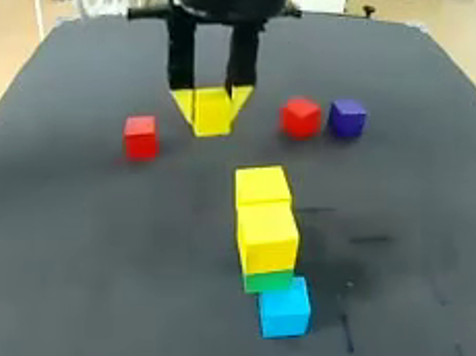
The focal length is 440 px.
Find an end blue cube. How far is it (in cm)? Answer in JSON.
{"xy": [286, 311], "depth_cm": 28.0}
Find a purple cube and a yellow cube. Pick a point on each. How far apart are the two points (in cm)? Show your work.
Purple cube: at (346, 114), depth ≈ 45.0 cm
Yellow cube: at (268, 228), depth ≈ 24.6 cm
Gap in the image plane ≈ 13.8 cm
Depth gap = 45.0 − 24.6 = 20.4 cm
Straight-line distance = √(gap in the image plane² + depth gap²) = √(13.8² + 20.4²) = 24.6 cm
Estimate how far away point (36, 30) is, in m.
2.344
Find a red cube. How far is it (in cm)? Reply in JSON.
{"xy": [301, 116], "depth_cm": 44.0}
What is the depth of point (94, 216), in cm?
35.2
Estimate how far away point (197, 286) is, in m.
0.318
